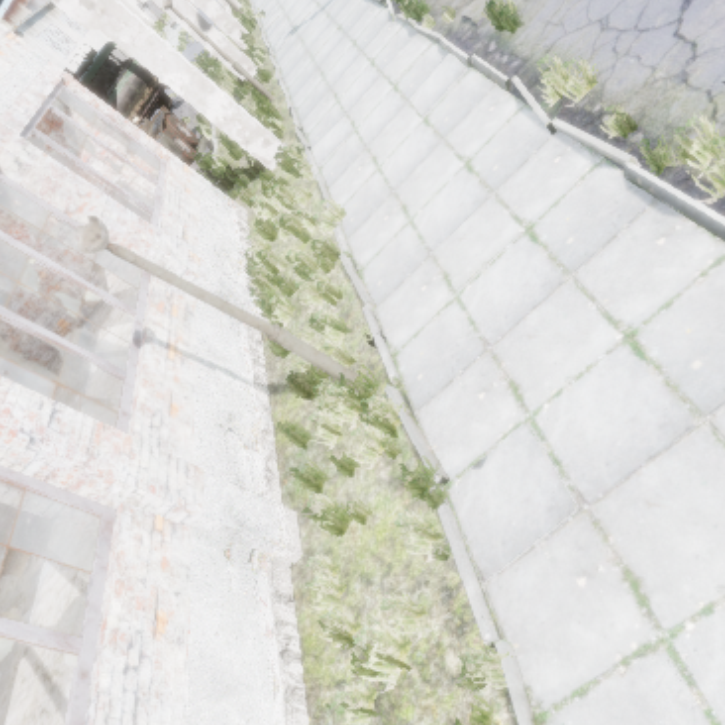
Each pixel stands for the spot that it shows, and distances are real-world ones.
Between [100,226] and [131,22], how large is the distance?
8.80 meters

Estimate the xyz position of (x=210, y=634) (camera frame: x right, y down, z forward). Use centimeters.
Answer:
(-124, 225, 529)

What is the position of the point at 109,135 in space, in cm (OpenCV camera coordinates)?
(-479, -433, 1228)

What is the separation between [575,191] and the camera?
6266 mm

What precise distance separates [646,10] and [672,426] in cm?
514

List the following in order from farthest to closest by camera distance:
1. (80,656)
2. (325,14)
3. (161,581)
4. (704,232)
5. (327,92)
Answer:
(325,14)
(327,92)
(161,581)
(704,232)
(80,656)

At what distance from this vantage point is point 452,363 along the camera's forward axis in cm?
633

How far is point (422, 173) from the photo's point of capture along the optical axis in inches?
347

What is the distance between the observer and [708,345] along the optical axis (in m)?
4.40

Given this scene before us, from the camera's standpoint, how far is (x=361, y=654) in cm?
533

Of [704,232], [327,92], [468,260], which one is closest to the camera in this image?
[704,232]

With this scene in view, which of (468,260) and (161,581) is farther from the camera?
(468,260)

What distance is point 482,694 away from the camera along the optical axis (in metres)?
4.36

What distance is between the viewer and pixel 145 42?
12134 millimetres

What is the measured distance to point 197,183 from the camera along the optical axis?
12.8m

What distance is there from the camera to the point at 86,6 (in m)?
11.6

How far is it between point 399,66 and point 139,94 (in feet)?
70.2

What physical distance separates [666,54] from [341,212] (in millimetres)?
5061

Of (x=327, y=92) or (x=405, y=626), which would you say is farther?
(x=327, y=92)

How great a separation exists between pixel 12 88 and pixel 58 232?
9.42ft

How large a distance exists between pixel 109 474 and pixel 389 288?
13.1ft

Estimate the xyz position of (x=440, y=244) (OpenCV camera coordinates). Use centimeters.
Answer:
(95, -140, 753)

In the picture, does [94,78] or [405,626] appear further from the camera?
[94,78]
